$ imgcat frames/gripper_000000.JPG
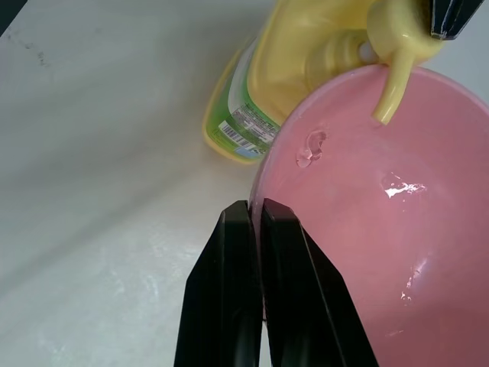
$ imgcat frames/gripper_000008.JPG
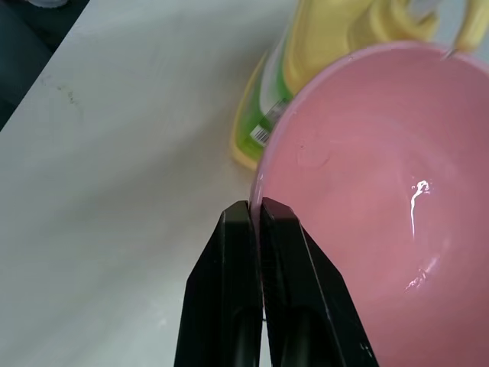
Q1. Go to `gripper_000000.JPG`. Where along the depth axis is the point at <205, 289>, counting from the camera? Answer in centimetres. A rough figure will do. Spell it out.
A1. Six centimetres

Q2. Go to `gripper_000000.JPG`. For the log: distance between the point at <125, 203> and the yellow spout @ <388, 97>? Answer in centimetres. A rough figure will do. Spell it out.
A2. Twenty-three centimetres

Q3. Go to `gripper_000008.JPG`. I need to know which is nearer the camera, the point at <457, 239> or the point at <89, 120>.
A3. The point at <457, 239>

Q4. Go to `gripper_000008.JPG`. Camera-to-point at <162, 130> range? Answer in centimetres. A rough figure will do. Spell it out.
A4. Twenty-eight centimetres

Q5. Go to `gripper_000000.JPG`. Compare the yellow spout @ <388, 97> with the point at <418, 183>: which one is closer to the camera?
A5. The yellow spout @ <388, 97>

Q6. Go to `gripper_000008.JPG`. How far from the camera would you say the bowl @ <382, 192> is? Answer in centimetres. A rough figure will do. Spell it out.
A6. Fourteen centimetres

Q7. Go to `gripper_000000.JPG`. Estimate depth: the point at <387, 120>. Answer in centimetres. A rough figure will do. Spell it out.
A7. Ten centimetres

